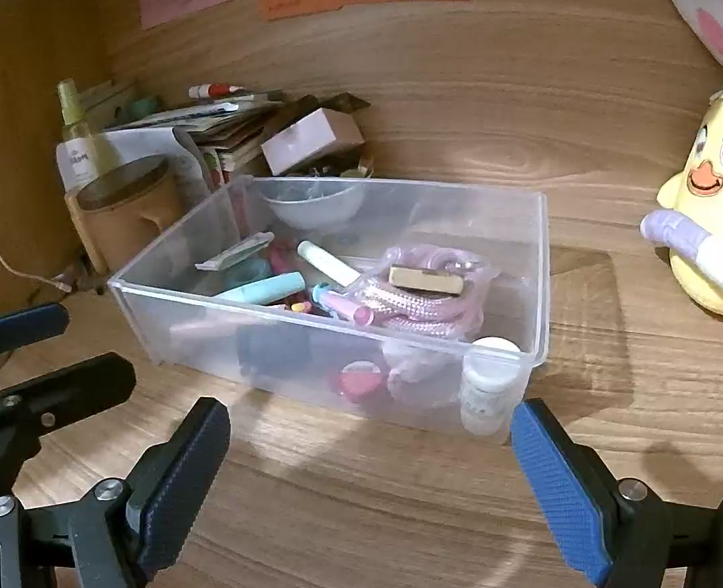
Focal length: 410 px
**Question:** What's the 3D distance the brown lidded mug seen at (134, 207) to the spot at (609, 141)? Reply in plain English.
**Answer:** Around 40.9 centimetres, point to point.

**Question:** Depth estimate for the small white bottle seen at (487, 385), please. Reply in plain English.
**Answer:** The depth is 17.4 centimetres.

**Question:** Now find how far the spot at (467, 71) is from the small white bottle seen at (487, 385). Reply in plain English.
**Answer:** Approximately 28.3 centimetres.

